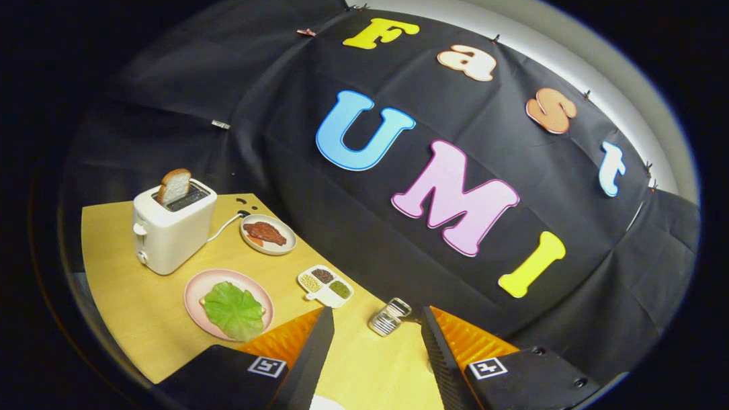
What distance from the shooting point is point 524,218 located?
23.54 inches

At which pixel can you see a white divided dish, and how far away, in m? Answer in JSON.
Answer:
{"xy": [325, 285], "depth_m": 0.607}

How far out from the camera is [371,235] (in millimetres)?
751

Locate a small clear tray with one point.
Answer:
(390, 317)

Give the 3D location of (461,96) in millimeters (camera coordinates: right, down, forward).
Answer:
(330, -458, 645)

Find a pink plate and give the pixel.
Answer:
(198, 287)

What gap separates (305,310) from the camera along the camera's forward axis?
483 millimetres

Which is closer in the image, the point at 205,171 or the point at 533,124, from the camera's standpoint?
the point at 533,124

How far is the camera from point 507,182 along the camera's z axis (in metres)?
0.614

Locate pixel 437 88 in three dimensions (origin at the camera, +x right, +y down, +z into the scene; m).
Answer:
(0.251, -0.498, 0.668)

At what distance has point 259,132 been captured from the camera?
0.925 m

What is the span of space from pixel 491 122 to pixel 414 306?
31.86 inches

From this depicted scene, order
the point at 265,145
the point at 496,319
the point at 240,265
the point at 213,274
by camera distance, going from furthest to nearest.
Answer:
the point at 265,145, the point at 496,319, the point at 240,265, the point at 213,274

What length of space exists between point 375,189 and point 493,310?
689 mm

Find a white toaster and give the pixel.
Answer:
(169, 230)

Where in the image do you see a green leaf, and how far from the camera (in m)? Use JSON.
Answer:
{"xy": [234, 308], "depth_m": 0.351}

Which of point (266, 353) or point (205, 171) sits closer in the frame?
point (266, 353)

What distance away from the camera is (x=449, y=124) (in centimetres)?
66.3

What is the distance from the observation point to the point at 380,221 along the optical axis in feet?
2.425

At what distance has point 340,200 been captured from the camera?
0.783 m

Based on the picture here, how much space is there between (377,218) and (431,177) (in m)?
0.234

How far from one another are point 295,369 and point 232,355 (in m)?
0.030
